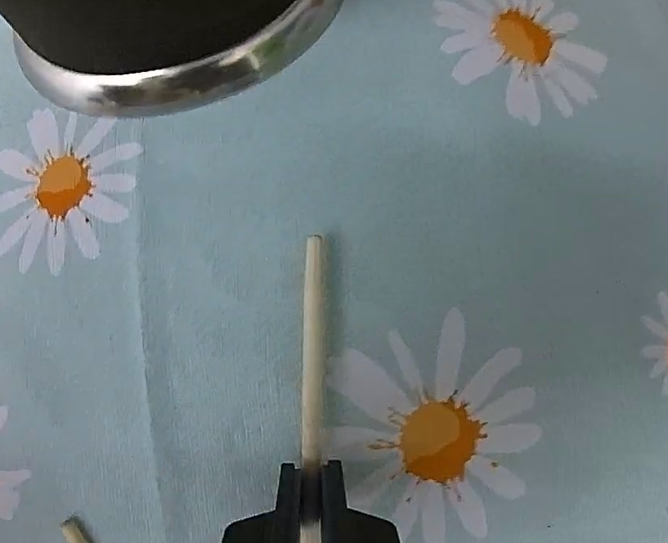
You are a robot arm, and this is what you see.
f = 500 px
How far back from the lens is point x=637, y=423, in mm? 131
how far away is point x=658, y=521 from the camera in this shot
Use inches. 5.0
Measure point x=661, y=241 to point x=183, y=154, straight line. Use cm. 15.1
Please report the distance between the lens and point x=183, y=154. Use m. 0.137
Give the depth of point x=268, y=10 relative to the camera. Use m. 0.130
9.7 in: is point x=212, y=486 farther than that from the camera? No.
